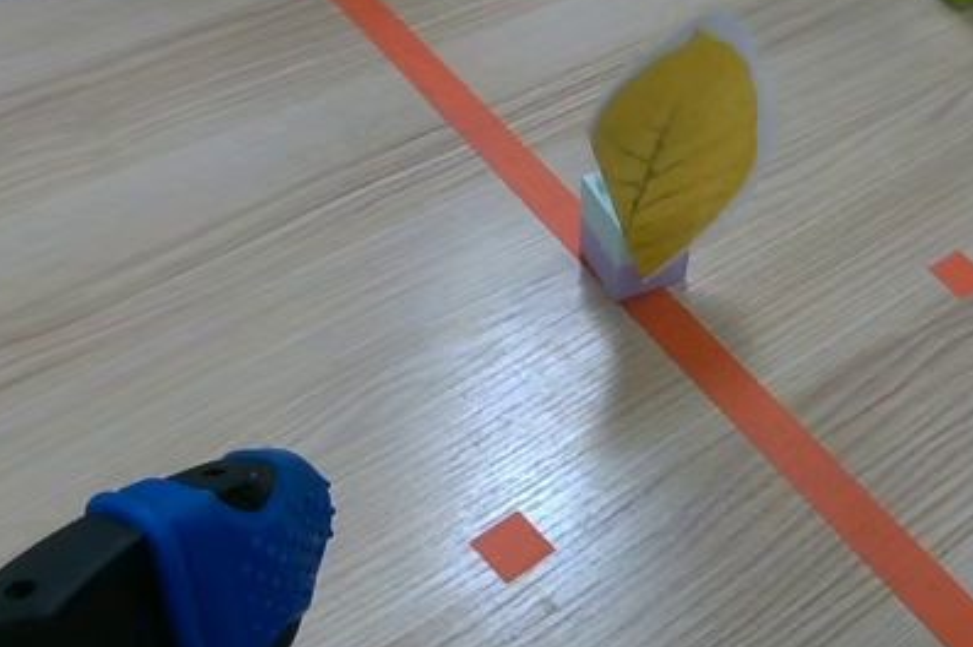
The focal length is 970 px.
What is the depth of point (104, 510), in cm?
8.7
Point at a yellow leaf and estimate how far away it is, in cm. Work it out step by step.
Position in the image: (675, 140)
Edges: (613, 207), (752, 68)
Size in pixels = √((752 − 613)² + (207 − 68)²) = 197 px
Physical size ≈ 6.5 cm
Depth = focal length × physical size ÷ size in pixels = 970 × 6.5 ÷ 197 = 32.0 cm
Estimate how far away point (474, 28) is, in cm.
45.5
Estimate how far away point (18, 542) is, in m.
0.309
